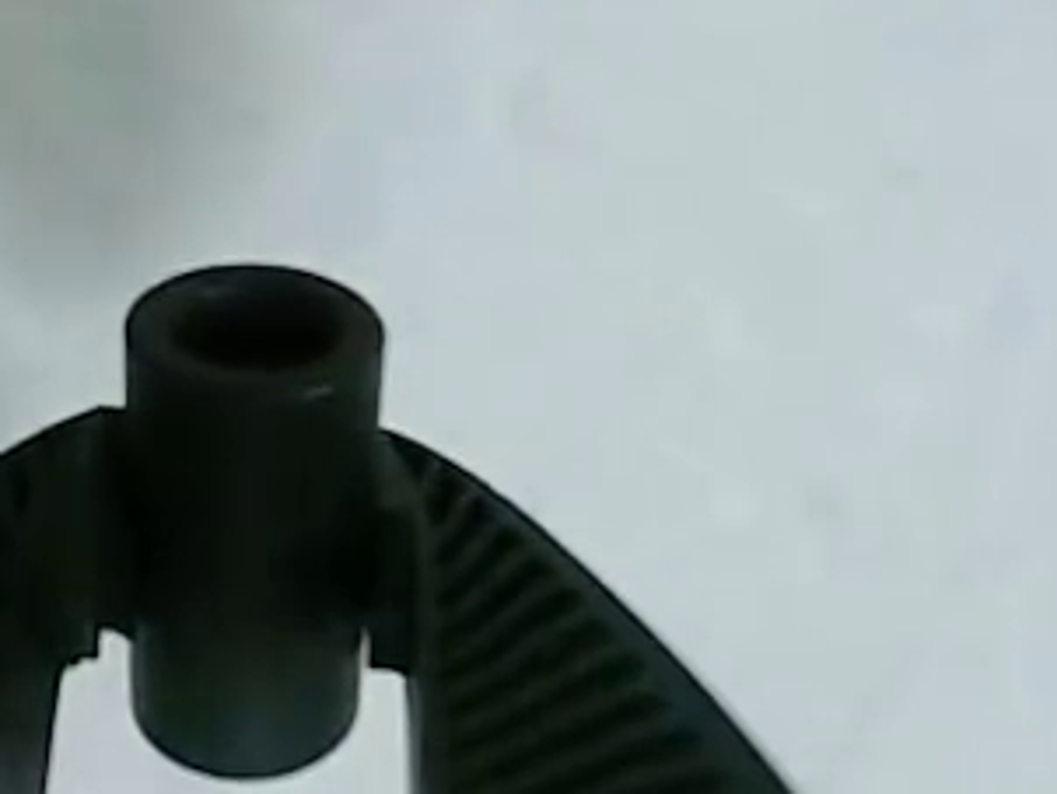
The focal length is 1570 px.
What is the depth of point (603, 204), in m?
0.162
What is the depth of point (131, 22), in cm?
15.2
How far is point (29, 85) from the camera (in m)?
0.152
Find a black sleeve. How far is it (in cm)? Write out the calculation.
Position in the image: (257, 585)
Edge pixels: (263, 778), (271, 268)
Size in pixels = sqrt((271 - 263)^2 + (778 - 268)^2) = 510 px
Physical size: about 4.1 cm
Depth = focal length * physical size / size in pixels = 1570 * 4.1 / 510 = 12.6 cm
